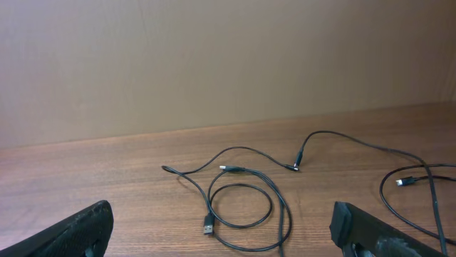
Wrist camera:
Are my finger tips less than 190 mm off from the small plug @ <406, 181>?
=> No
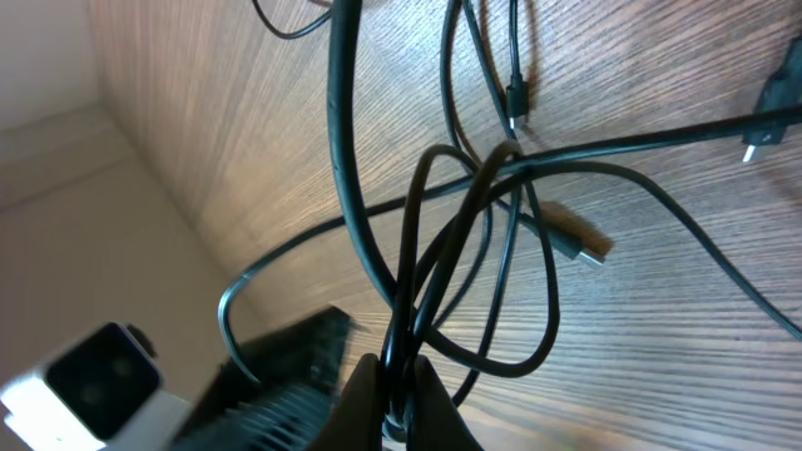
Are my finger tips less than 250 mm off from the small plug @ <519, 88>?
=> Yes
